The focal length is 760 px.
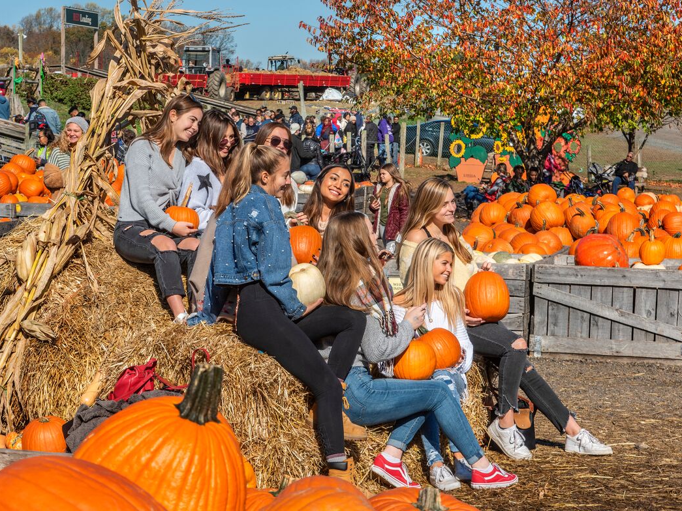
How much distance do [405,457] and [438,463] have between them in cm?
21

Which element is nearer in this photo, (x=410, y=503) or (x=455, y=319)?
(x=410, y=503)

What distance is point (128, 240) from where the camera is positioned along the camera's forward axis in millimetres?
5156

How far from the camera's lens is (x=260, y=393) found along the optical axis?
162 inches

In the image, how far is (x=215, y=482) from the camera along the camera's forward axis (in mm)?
2206

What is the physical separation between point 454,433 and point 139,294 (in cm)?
221

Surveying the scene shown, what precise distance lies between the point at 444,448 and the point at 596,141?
3704 cm

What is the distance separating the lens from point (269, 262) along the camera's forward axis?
4.14 metres

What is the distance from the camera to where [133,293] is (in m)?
5.00

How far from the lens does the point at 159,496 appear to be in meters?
2.15

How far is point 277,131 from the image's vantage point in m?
6.09

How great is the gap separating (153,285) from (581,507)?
119 inches

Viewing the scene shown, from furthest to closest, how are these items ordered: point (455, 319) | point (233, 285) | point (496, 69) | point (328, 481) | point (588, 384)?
point (496, 69)
point (588, 384)
point (455, 319)
point (233, 285)
point (328, 481)

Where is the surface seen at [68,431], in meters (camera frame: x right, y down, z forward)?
(-1.48, 0.95, 4.13)

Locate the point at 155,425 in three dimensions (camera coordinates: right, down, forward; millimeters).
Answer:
(-549, 502, 2256)

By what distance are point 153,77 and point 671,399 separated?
5.22 meters

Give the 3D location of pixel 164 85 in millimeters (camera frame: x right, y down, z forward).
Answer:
(-1318, -1272, 5695)

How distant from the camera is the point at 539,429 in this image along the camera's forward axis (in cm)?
624

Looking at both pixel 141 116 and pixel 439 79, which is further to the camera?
pixel 439 79

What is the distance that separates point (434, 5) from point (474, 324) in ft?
37.4

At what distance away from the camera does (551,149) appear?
16561mm

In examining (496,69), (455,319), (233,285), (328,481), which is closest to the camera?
(328,481)

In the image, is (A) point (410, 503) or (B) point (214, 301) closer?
(A) point (410, 503)
